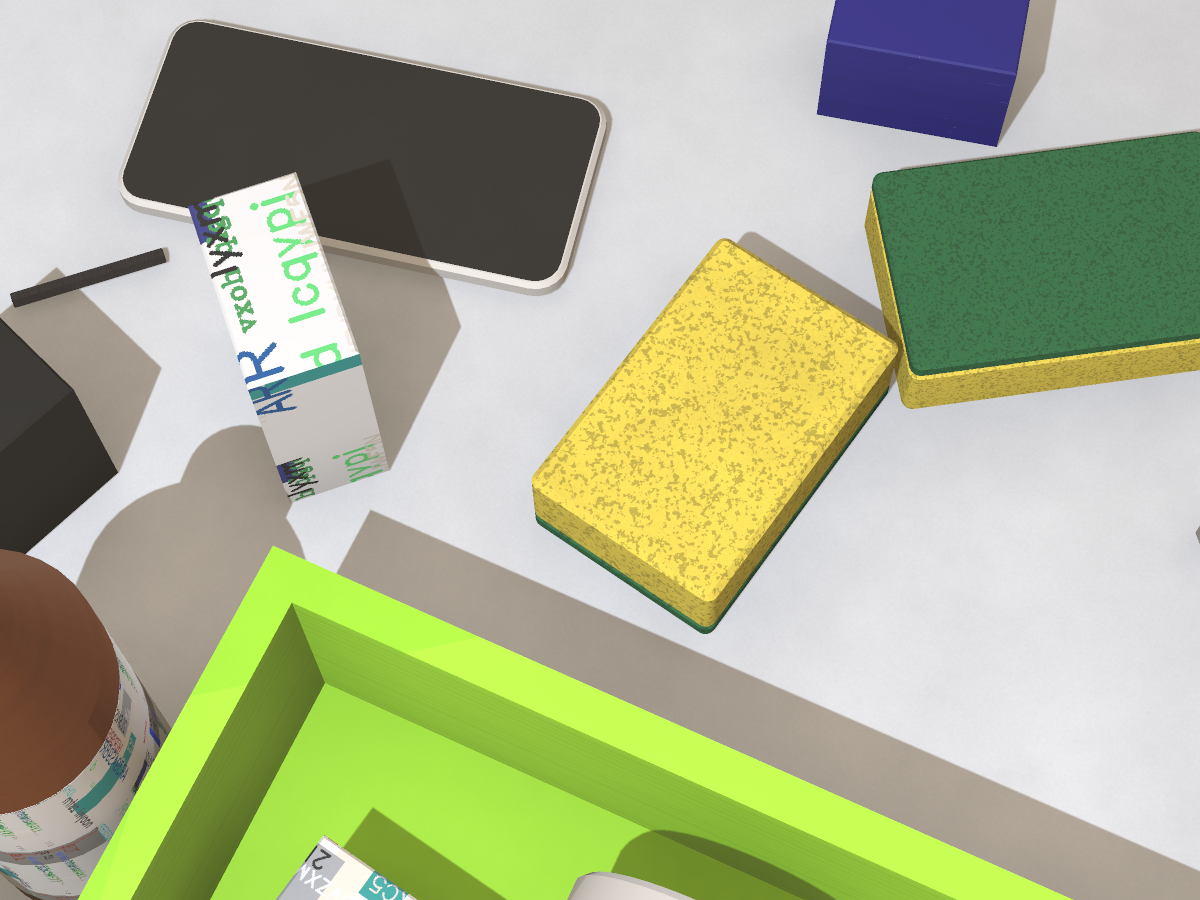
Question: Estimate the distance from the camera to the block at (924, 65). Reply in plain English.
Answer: The camera is 72.3 cm from the block at (924, 65).

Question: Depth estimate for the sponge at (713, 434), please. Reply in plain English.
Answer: 68.4 cm or so.

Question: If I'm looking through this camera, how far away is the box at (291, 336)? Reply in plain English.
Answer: 64.0 cm from the camera.

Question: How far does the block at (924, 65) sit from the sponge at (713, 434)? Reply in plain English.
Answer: Estimated: 13.8 cm.

